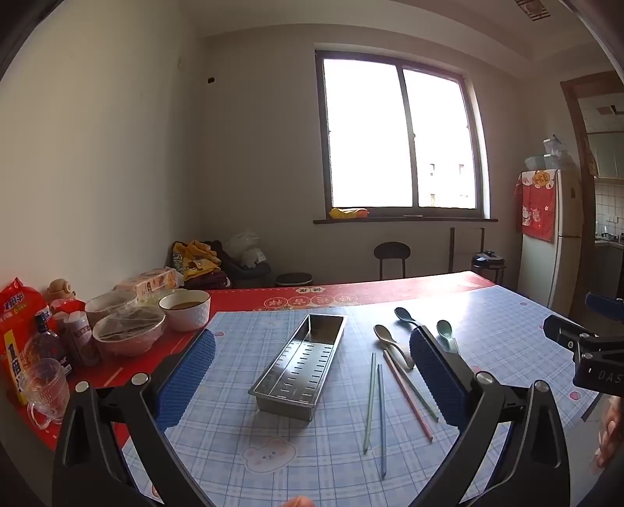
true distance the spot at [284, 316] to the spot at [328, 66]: 1.874m
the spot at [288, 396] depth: 0.335m
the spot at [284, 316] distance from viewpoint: 0.629m
